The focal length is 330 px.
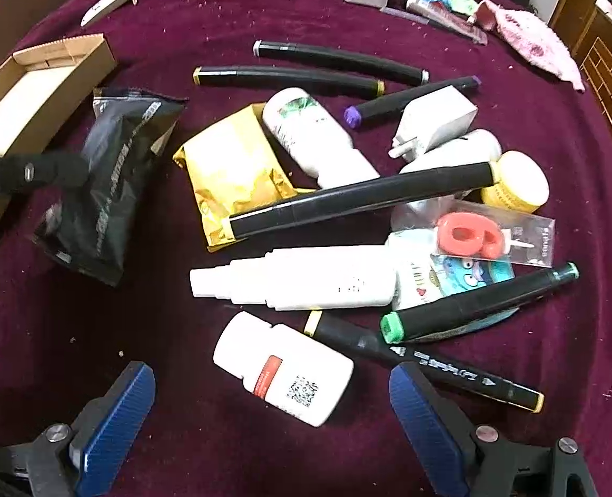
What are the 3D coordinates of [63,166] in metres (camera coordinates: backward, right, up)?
(-0.112, -0.107, 0.041)

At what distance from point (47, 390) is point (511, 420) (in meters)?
0.288

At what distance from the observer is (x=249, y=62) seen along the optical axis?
24.1 cm

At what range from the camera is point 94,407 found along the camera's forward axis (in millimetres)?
69

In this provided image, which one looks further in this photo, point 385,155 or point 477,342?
point 385,155

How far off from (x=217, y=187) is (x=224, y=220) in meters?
0.018

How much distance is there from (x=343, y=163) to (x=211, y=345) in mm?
117

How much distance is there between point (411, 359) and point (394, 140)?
13.4cm

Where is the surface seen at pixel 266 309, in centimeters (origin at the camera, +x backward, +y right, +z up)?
(-16.3, -2.0, -3.1)

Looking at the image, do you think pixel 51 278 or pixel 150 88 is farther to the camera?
pixel 150 88

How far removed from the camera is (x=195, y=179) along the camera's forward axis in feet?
0.526

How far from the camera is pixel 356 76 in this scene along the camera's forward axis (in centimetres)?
21.9

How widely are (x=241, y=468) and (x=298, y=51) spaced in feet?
0.956

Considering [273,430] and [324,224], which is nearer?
[273,430]

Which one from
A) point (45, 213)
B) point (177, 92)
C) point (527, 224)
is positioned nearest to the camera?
point (527, 224)

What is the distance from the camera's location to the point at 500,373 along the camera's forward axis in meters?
0.156

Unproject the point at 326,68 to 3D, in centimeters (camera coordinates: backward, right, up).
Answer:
(-23.7, 2.0, 14.9)

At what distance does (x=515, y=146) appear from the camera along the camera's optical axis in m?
0.220

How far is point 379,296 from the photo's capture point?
0.144 metres

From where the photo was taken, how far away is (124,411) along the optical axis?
0.074 meters

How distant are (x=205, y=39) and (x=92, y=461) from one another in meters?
0.334

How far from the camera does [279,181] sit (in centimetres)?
15.5

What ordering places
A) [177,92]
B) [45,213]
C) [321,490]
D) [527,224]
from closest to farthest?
[321,490]
[527,224]
[45,213]
[177,92]
